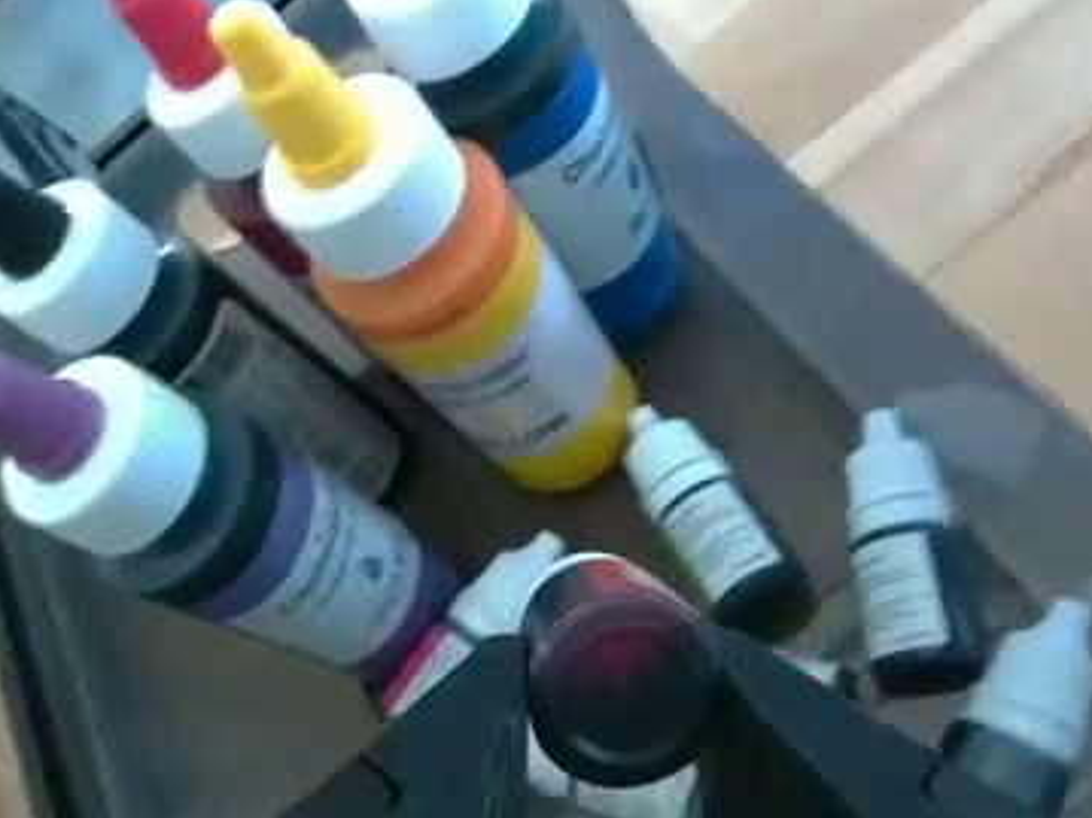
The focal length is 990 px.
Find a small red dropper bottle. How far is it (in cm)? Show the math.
Position in the image: (619, 667)
Edges: (526, 673), (711, 666)
Size in the image = √((711 - 526)² + (673 - 666)²) = 185 px
Real size ≈ 1.7 cm
Distance from the camera = focal length × real size / size in the image = 990 × 1.7 / 185 = 9.1 cm
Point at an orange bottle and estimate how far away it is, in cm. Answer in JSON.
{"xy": [436, 263], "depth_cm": 15.1}
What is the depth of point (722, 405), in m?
0.212
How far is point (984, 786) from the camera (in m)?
0.069
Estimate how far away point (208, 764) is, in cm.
23.4
